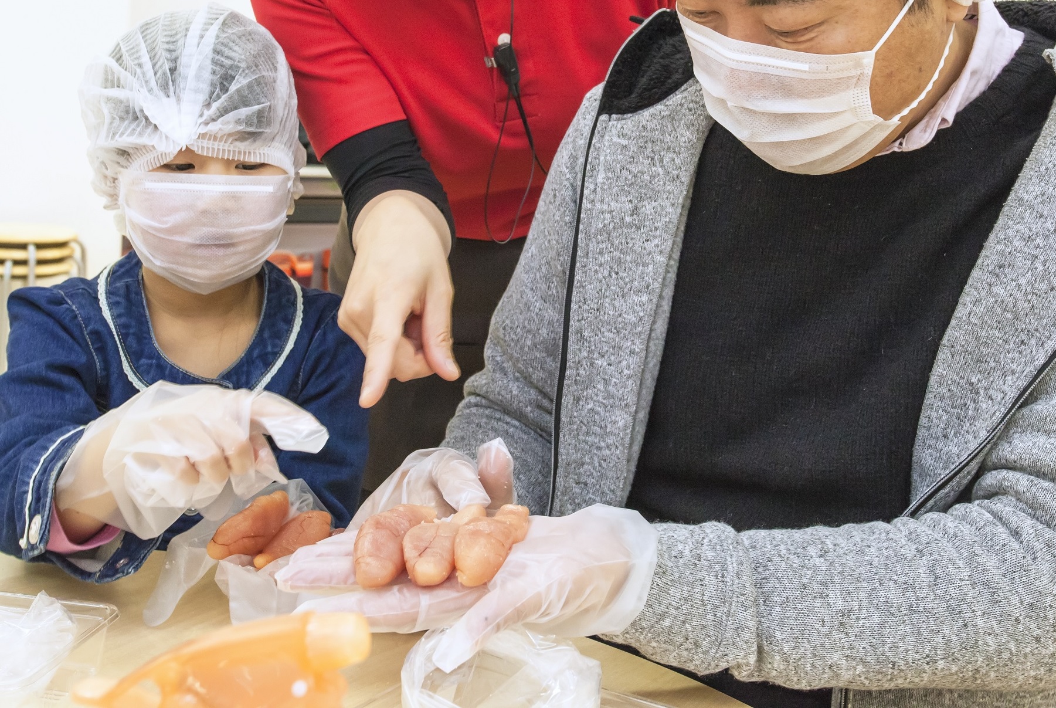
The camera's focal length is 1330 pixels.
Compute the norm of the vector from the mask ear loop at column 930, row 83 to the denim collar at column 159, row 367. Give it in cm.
around 59.1 cm
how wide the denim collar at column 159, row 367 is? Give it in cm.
around 14.6 cm
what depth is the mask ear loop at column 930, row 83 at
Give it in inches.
around 31.8 in
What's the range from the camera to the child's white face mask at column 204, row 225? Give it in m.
around 0.968 m
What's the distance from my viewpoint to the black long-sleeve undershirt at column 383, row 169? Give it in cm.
around 101.5 cm
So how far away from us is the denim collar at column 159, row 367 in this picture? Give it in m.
around 1.011 m
